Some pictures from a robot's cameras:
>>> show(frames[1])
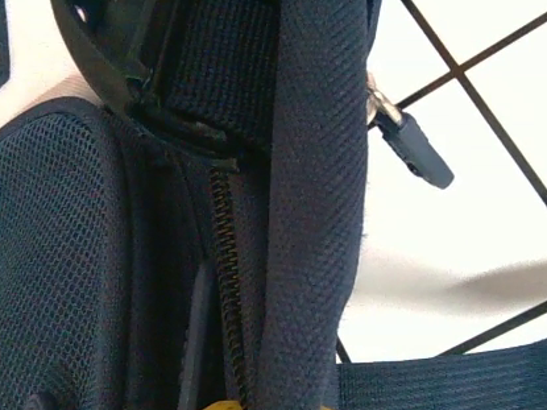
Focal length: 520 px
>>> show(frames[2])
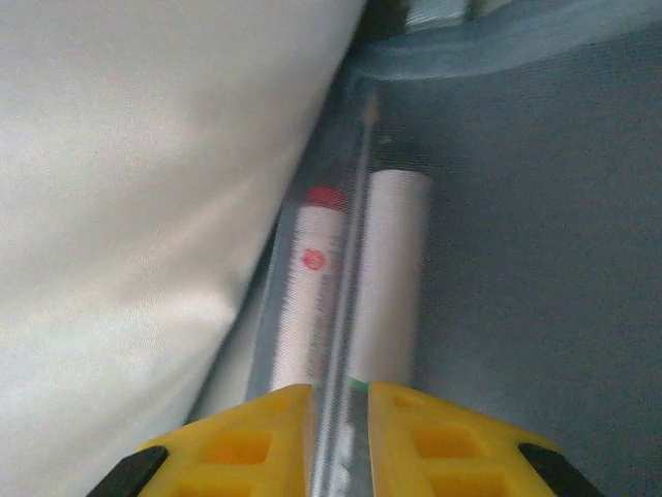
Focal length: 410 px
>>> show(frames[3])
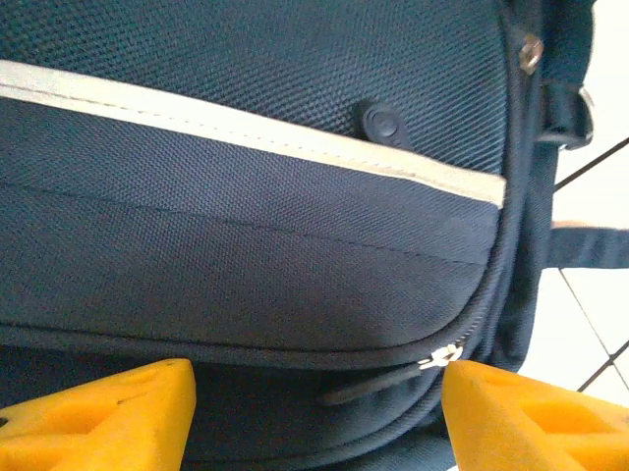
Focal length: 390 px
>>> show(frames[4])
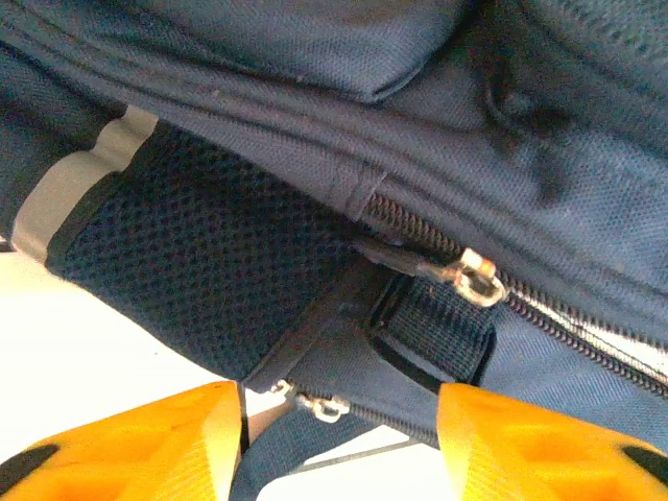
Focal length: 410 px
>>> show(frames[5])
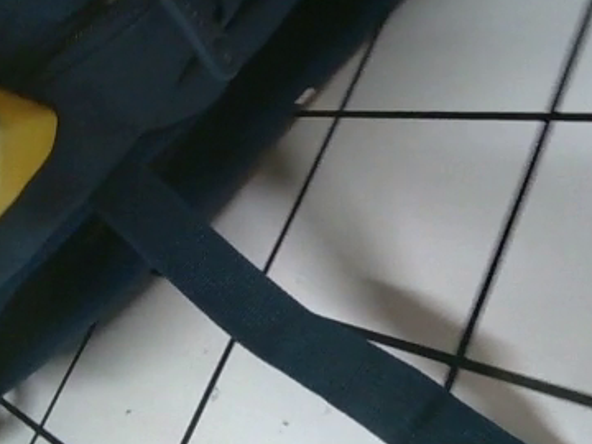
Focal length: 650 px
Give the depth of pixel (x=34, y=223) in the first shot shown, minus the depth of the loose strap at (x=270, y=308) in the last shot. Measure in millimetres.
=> -78 mm.
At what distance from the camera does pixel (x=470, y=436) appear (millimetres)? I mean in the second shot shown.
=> Roughly 68 mm.
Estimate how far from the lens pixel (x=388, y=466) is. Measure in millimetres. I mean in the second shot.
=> Roughly 61 mm.
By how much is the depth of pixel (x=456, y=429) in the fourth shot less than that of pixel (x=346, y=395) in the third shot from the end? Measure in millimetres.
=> 30 mm.
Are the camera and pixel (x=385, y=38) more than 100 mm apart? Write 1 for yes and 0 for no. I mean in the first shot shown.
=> 1
